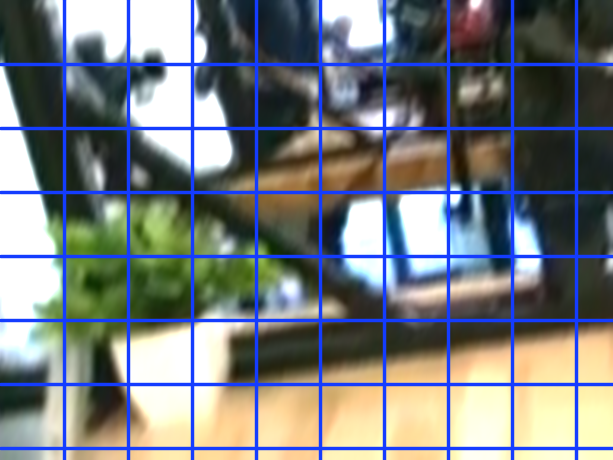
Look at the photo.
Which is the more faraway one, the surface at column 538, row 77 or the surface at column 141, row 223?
The surface at column 141, row 223
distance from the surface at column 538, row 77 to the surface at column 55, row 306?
38.9 cm
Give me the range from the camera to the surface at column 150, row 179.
80.9 cm
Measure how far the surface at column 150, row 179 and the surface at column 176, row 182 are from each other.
2.1 cm
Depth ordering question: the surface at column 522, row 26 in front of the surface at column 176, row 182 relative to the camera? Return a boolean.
True
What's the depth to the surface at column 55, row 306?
76.1 cm
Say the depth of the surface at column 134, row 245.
73.1 cm
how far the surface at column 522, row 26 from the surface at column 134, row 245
31.2 cm
